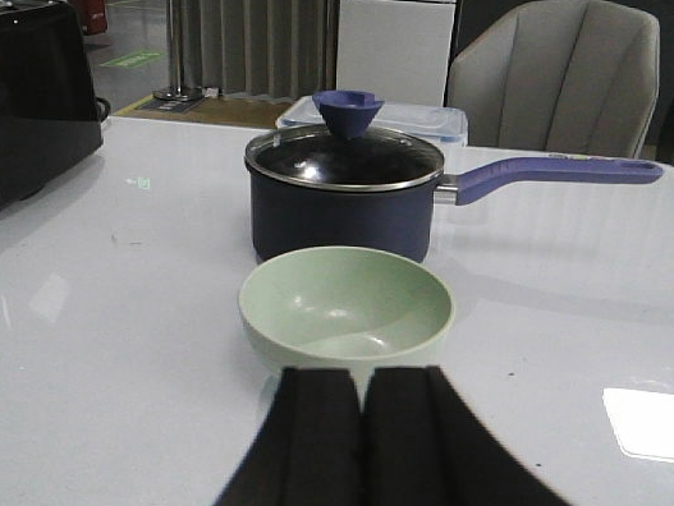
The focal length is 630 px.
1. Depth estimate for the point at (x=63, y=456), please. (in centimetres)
34.4 cm.
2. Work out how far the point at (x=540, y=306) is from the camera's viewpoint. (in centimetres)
51.1 cm.
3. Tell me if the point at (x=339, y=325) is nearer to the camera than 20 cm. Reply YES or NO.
NO.
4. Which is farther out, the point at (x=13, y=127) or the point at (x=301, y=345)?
The point at (x=13, y=127).
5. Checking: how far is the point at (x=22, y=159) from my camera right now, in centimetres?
61.7 cm.
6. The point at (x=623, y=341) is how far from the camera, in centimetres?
46.8 cm.
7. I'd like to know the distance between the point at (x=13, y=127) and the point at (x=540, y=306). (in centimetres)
50.3 cm.
